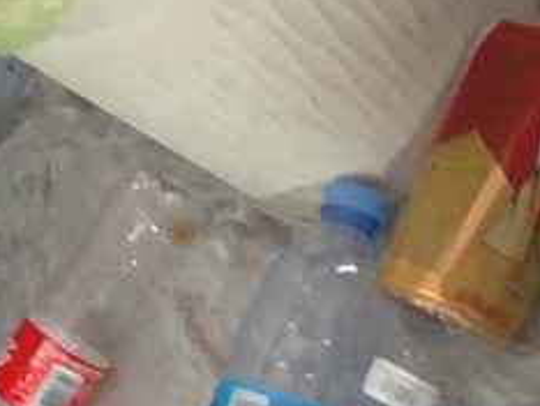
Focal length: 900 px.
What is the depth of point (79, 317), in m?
0.54
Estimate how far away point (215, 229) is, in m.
0.57
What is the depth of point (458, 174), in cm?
39.3
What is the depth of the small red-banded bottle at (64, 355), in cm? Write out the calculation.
Actual size: about 6.1 cm
Opposite edges: (19, 326), (104, 380)
Size in the image = sqrt((104 - 19)^2 + (380 - 326)^2) = 101 px
Depth = focal length * actual size / size in the image = 900 * 6.1 / 101 = 54.4 cm
